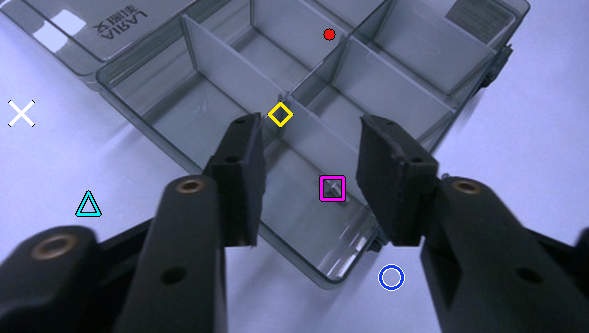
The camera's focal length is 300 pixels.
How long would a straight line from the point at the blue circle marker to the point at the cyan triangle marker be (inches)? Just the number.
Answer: 6.1
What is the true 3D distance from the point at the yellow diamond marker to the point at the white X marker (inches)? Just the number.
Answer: 5.4
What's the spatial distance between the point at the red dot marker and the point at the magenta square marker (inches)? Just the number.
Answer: 3.2
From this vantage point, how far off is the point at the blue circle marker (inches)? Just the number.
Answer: 6.0
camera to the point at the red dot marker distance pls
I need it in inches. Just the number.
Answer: 6.1
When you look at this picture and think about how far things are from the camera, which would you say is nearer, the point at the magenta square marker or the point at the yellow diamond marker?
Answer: point at the yellow diamond marker
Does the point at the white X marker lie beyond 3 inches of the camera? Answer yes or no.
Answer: yes
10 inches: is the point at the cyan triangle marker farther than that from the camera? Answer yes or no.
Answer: no
